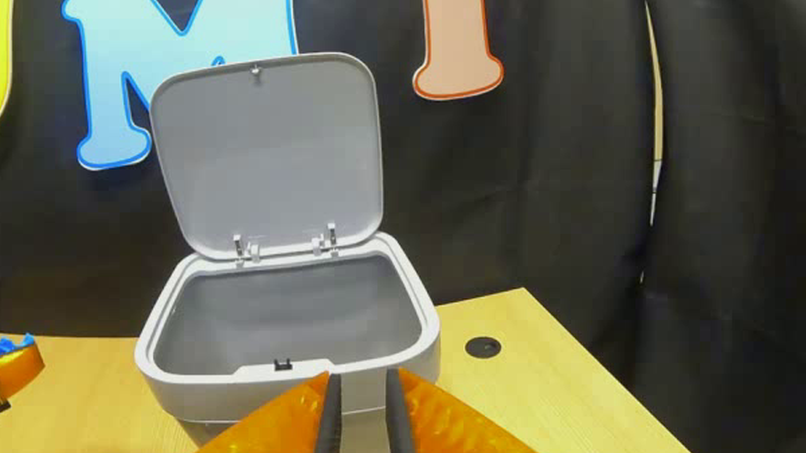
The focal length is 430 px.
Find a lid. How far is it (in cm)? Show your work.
Pixel: (263, 121)
Edges: (161, 169), (380, 143)
Apparent span = √((380 − 161)² + (169 − 143)²) = 221 px
Actual span ≈ 19.2 cm
Depth = focal length × actual span ÷ apparent span = 430 × 19.2 ÷ 221 = 37.4 cm
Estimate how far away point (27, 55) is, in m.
0.455
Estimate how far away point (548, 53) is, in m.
0.600
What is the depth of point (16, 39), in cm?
44.3
